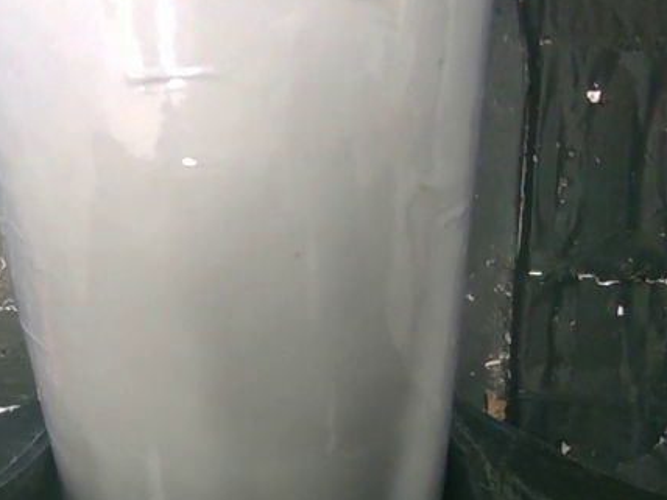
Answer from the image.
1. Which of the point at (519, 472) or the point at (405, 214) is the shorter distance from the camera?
the point at (405, 214)
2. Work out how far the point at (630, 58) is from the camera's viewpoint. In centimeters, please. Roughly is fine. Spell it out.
thirty centimetres
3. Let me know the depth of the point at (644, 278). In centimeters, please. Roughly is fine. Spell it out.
twenty-nine centimetres
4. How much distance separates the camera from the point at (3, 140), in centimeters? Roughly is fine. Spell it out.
seven centimetres
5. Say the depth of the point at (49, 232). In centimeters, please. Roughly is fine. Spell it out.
seven centimetres
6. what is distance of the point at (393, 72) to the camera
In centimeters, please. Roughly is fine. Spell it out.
seven centimetres
